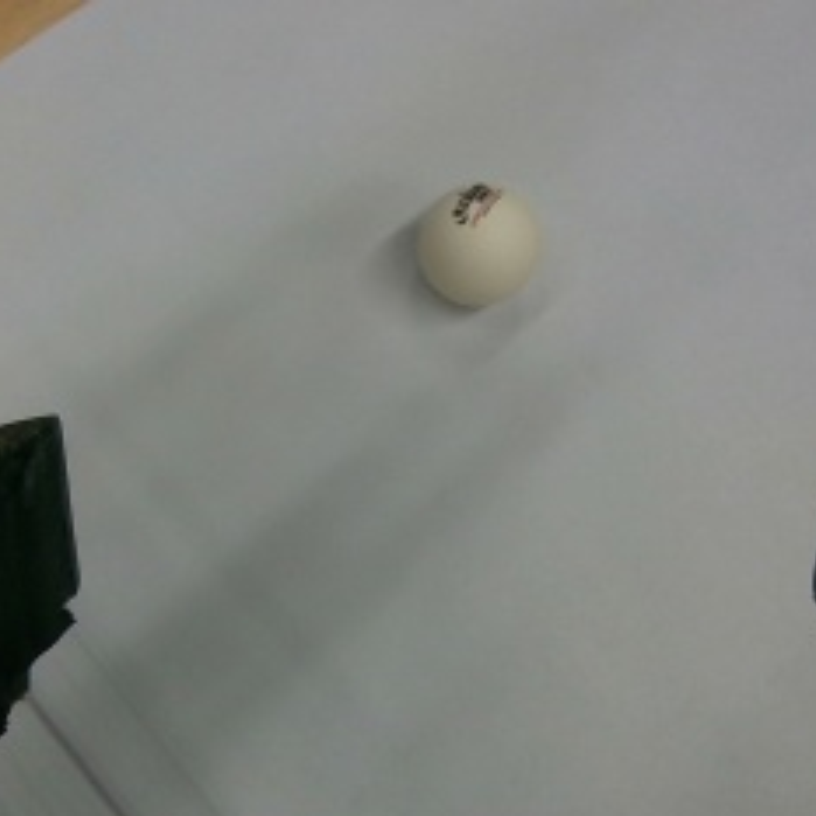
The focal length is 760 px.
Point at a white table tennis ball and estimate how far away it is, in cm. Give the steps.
Pixel: (481, 232)
Edges: (424, 272), (530, 218)
Size in pixels = √((530 − 424)² + (272 − 218)²) = 119 px
Physical size ≈ 3.7 cm
Distance = focal length × physical size / size in pixels = 760 × 3.7 / 119 = 23.6 cm
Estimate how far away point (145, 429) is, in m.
0.253
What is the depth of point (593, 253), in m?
0.276
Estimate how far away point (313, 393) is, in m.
0.258
